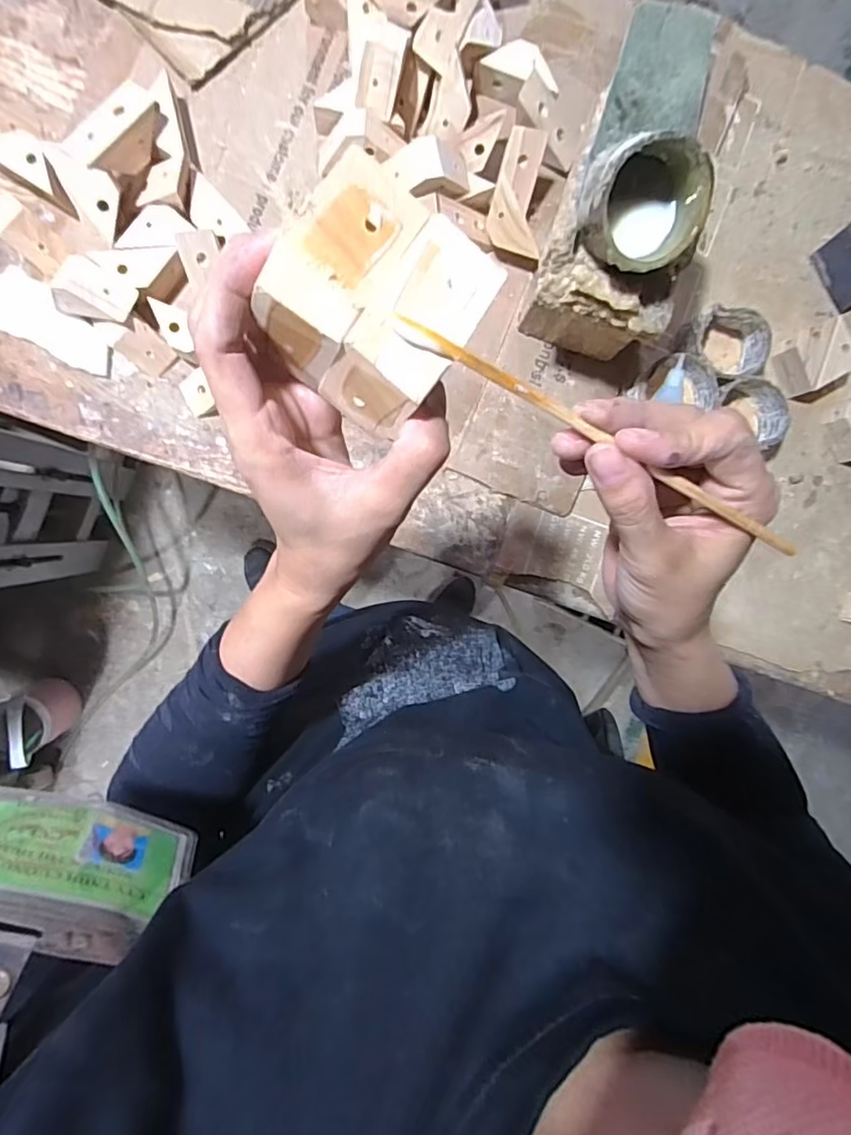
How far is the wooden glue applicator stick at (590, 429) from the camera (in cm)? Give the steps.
Opposite edges: (394, 321), (794, 549)
Actual size ≈ 18.0 cm
Size in the image = √((794 - 394)² + (549 - 321)²) = 460 px
Focal length ≈ 570 px
Distance from the camera = focal length × actual size / size in the image = 570 × 18.0 / 460 = 22.3 cm
